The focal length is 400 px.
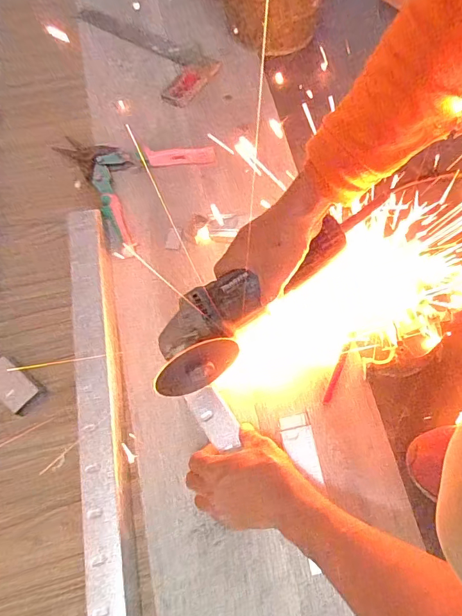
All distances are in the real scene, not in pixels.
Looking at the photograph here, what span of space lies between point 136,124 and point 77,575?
0.65 meters

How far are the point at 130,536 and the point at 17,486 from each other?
0.15m

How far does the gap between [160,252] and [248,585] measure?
451mm

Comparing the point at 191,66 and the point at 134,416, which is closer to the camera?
the point at 134,416

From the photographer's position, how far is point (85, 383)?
512mm

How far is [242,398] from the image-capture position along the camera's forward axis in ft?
1.67

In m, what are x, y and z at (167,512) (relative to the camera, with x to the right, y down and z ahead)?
(-0.068, 0.242, 0.460)

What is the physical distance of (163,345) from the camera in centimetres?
46.5

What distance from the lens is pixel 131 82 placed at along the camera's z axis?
0.77 meters

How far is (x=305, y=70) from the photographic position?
2.557 feet

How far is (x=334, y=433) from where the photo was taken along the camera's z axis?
1.549 feet

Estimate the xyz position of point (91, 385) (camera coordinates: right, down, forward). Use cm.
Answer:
(-15.7, 10.1, 51.3)

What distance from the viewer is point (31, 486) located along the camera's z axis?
503 mm

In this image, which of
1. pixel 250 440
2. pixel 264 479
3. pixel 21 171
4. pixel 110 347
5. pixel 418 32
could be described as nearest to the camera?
pixel 418 32

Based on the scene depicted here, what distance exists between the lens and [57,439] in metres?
0.53

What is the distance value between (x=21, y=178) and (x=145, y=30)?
14.45 inches

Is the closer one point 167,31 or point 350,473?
point 350,473

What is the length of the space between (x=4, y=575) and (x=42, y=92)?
0.73 metres

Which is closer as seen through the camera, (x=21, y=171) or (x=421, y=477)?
(x=421, y=477)

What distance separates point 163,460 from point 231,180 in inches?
17.52

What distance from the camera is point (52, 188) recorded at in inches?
27.65

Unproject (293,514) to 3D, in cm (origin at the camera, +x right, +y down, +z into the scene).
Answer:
(5.9, 19.1, 33.9)

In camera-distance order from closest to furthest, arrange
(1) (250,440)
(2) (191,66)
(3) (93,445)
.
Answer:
(1) (250,440) < (3) (93,445) < (2) (191,66)
